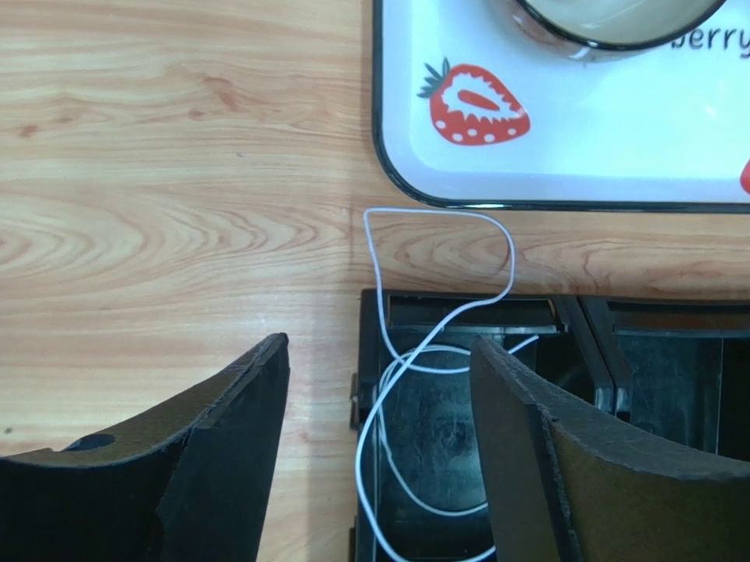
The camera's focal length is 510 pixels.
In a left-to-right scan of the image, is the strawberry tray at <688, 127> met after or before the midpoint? after
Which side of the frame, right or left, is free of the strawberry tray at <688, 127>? left
